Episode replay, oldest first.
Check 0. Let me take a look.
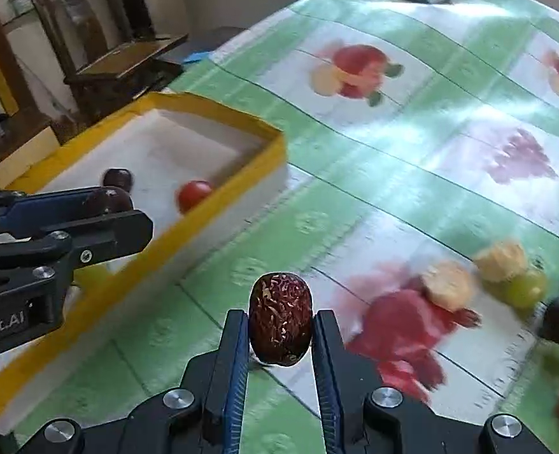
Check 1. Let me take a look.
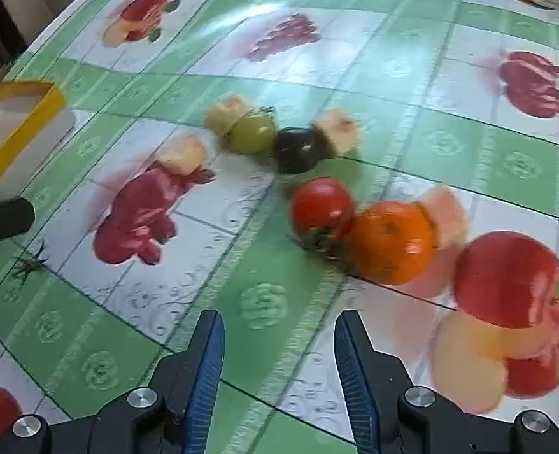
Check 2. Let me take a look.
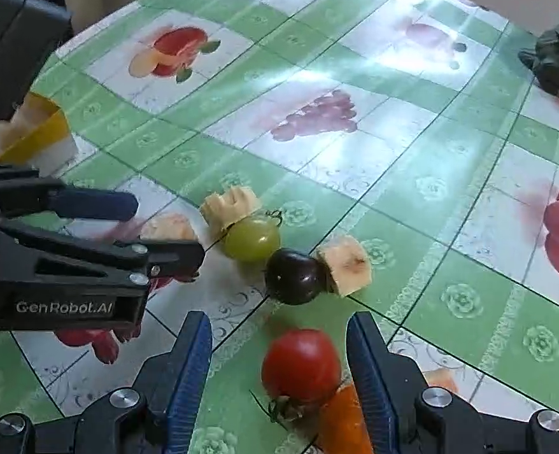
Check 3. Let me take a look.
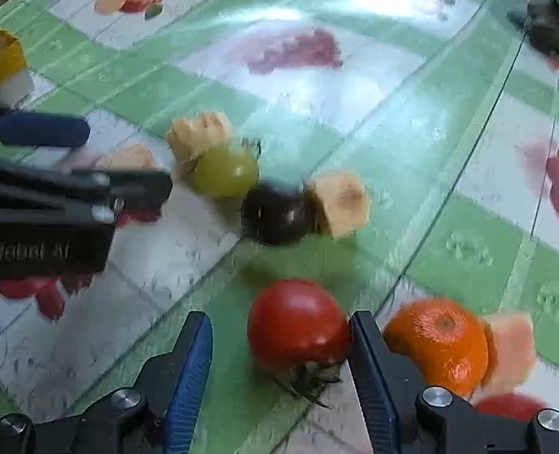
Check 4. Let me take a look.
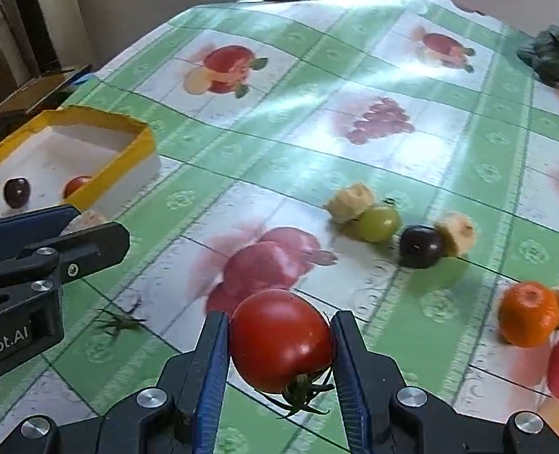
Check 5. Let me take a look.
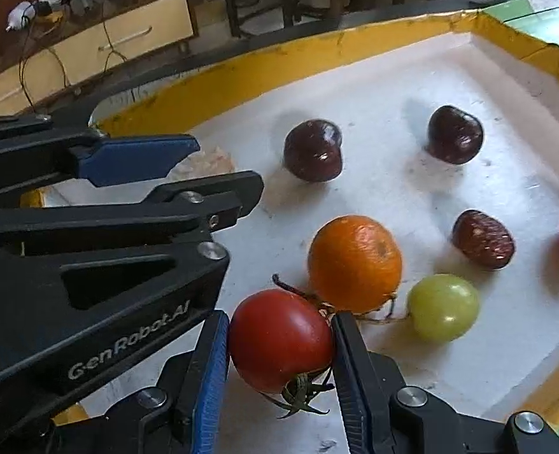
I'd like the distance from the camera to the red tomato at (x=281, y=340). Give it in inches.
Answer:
4.2
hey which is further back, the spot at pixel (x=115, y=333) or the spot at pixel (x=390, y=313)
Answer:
spot at pixel (x=390, y=313)
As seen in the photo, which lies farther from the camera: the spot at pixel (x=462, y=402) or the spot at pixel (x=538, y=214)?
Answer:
spot at pixel (x=538, y=214)
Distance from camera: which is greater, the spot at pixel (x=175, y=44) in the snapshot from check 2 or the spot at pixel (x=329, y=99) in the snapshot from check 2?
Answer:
spot at pixel (x=175, y=44) in the snapshot from check 2
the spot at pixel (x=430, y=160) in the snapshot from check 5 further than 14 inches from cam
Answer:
No
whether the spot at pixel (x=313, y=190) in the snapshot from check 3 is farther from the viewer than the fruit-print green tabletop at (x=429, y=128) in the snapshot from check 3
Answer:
No
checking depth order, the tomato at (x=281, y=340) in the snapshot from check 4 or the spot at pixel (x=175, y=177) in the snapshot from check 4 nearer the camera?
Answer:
tomato at (x=281, y=340) in the snapshot from check 4
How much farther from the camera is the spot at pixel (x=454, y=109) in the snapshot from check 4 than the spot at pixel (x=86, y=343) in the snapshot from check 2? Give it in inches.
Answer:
7.2
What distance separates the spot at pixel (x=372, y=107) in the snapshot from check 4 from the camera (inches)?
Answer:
14.6
